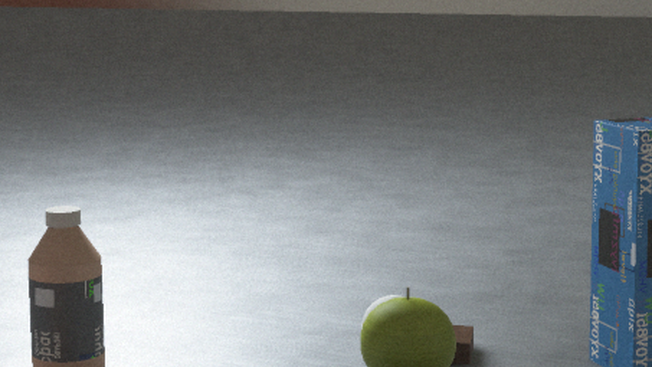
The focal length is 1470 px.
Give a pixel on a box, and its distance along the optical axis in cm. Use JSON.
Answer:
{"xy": [632, 238], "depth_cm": 121.0}

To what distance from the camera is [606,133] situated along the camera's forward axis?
1.237 metres

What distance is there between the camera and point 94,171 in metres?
2.256

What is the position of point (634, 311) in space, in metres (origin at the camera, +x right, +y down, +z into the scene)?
(0.249, 0.104, 1.216)

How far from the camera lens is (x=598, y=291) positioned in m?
1.269

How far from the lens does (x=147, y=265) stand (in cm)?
164.3

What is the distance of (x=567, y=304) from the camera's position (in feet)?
4.836

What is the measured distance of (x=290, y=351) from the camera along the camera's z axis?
4.315 feet

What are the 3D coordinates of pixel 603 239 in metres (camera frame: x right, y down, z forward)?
(0.232, 0.047, 1.253)

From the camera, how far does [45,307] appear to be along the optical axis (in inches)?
48.32

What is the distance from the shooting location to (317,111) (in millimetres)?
2935
